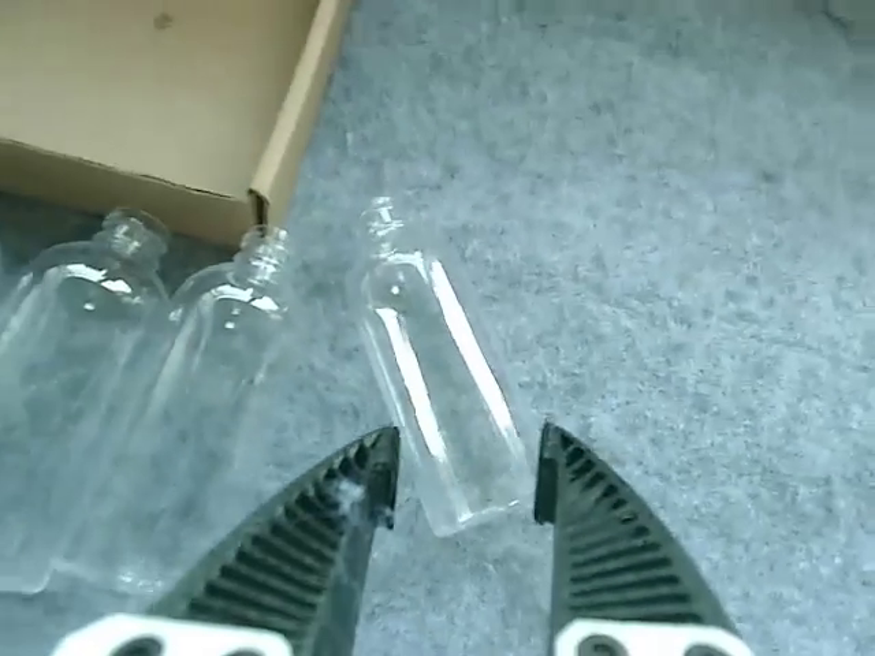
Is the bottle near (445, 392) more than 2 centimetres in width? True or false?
True

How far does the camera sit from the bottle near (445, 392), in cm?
Approx. 21.7 centimetres

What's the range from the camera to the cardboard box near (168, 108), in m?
Approx. 0.232 metres

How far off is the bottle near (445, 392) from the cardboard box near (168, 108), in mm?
Approx. 149 millimetres

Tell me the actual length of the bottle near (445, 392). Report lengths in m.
Approx. 0.125 metres

